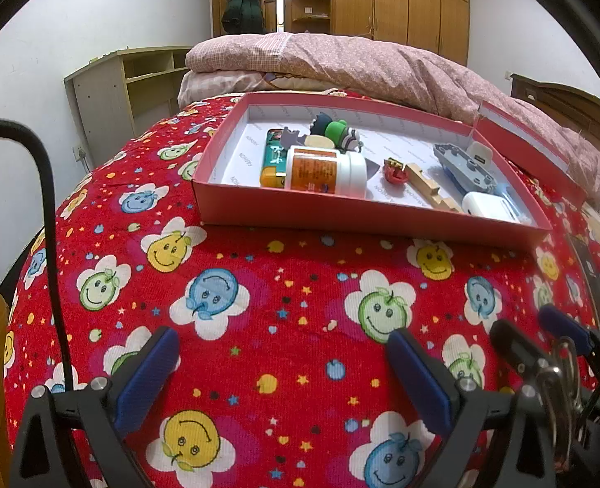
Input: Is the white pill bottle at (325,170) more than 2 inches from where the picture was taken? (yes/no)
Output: yes
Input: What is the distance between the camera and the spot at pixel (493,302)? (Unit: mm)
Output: Close to 123 millimetres.
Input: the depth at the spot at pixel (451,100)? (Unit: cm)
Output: It's about 54.8 centimetres away.
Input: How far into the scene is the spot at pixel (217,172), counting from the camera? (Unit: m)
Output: It's 0.168 metres away.
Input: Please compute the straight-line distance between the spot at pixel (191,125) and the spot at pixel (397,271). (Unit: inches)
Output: roughly 12.2 inches
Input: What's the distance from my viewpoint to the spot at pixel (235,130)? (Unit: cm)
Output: The depth is 20.9 centimetres.
